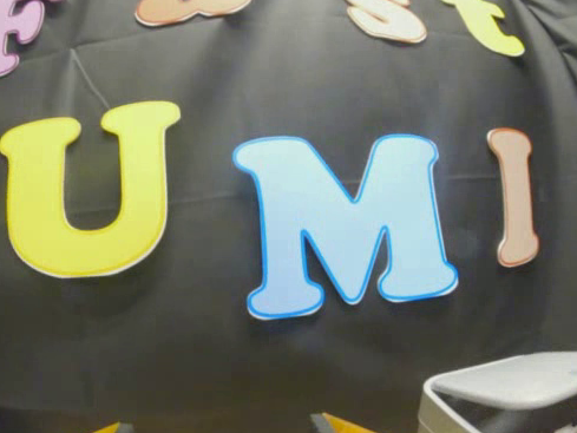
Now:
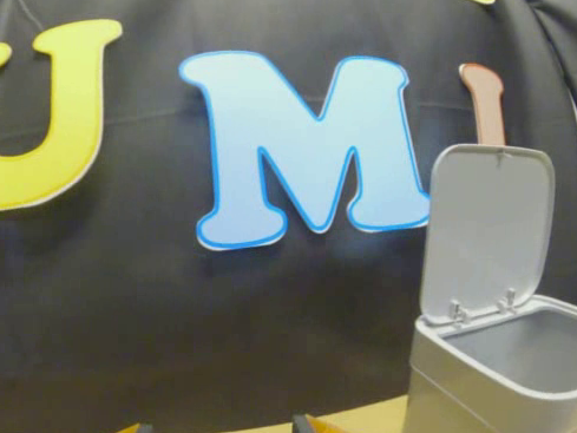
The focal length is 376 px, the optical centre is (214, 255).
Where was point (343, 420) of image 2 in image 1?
out of view
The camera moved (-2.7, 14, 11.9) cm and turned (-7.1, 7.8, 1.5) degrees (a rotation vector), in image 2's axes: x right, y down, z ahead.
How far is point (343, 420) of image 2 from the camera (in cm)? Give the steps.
In image 1: out of view, so can't triangulate
Estimated depth: about 52.9 cm
